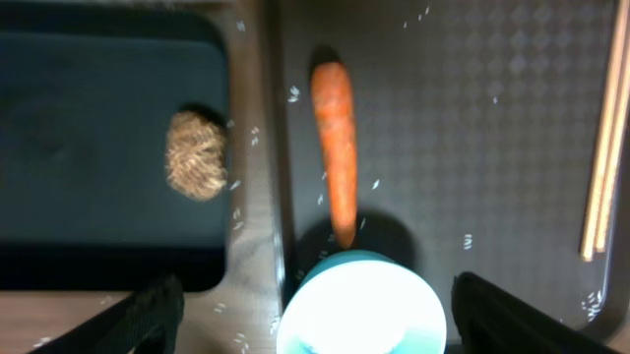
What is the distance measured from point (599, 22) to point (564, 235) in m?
0.170

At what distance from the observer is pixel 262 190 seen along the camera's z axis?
25.0 centimetres

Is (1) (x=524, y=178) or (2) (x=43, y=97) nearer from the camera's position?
(2) (x=43, y=97)

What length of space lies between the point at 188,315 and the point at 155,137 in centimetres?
15.0

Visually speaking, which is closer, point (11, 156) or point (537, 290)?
point (11, 156)

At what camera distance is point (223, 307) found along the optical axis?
0.876ft

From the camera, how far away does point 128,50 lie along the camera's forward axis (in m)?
0.227

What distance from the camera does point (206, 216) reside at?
250 millimetres

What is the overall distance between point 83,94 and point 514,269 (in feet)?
1.214

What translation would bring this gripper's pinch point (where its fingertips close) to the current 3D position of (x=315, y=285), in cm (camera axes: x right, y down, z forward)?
(0.0, 3.9, 11.8)

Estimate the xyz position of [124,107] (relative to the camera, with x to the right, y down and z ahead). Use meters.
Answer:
(-0.142, -0.051, 0.233)

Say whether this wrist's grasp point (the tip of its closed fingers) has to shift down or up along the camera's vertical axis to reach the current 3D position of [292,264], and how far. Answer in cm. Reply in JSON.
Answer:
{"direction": "down", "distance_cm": 3.7}

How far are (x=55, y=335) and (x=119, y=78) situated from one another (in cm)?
22.1

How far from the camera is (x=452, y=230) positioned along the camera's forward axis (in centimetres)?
26.3

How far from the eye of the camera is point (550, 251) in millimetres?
271

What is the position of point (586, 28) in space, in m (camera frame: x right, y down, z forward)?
(0.204, -0.113, 0.240)

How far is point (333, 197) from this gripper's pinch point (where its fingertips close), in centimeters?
14.5

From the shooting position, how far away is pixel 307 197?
25.2 cm

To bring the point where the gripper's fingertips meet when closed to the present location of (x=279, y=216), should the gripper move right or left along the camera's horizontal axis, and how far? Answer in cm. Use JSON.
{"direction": "left", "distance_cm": 2.9}

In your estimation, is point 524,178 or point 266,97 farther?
point 524,178

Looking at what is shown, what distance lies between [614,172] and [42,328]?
0.488 metres

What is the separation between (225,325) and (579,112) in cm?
33.7

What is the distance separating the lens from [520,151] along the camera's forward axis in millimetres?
255

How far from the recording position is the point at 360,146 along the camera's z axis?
0.247 meters

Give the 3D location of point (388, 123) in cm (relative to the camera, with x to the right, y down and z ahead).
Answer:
(5.4, -4.1, 24.5)
